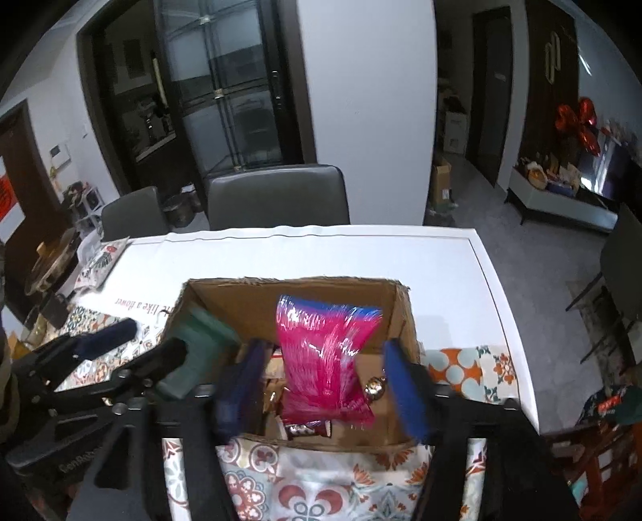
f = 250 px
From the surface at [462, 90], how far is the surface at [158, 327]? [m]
about 3.682m
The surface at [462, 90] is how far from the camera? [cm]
about 212.1cm
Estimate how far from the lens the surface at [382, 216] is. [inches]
about 54.7in
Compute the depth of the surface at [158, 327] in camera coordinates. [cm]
about 39.7cm
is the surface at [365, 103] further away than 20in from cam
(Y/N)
Y
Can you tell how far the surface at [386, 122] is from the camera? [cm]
about 98.4cm
